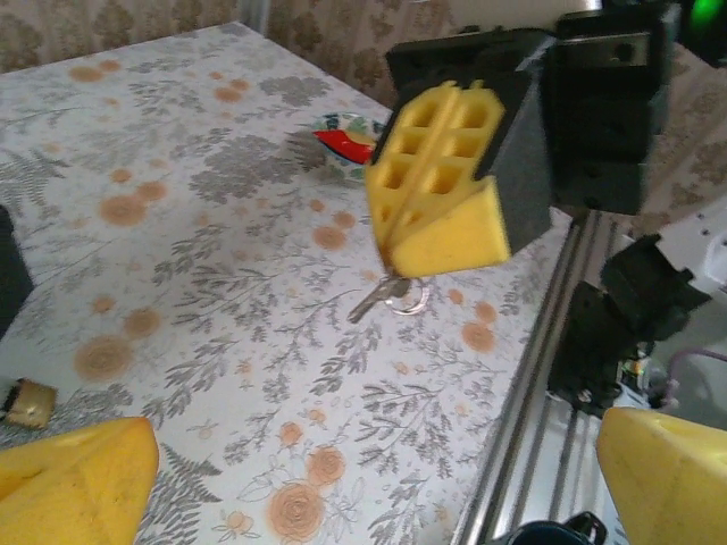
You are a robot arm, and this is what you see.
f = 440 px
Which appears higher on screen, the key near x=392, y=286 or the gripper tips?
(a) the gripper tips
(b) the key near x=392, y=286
(b)
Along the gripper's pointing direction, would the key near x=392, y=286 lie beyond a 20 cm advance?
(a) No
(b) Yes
(a)
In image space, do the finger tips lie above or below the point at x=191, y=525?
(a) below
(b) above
(b)
